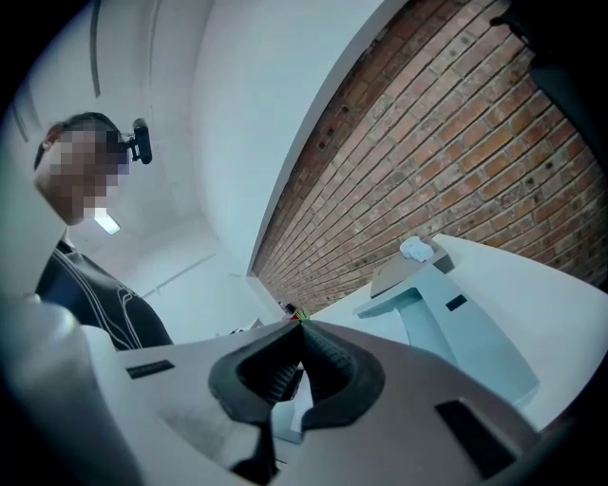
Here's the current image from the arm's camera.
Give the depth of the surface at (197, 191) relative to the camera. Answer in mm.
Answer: Around 2067 mm.
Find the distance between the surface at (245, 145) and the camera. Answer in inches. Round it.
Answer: Around 29 in.
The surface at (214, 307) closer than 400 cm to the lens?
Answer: Yes.
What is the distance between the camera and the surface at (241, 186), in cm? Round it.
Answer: Around 98 cm.
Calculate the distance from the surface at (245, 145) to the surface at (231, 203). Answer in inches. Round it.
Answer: Around 26 in.
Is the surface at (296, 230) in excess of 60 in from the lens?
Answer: No.
